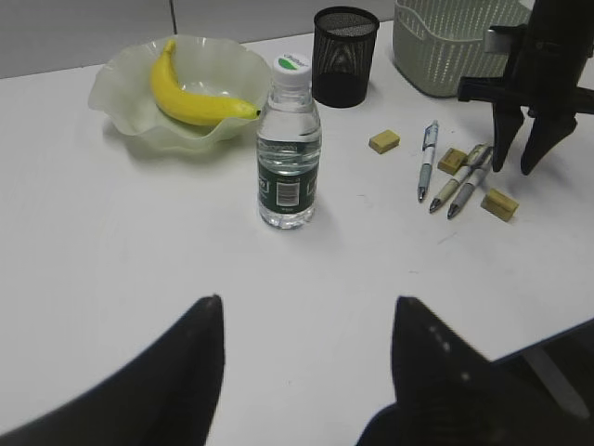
How far am I from the tan eraser at (384, 141), measured at the fingertips? Roughly is fine.
=> 446 millimeters
Follow the gripper's pointing line: does it get within 30 millimeters of the bottle cap? (Y/N)
=> N
If the hand keeps moving straight where it points, how far until the fingertips are level with the bottle cap? Roughly is fine.
=> 256 millimeters
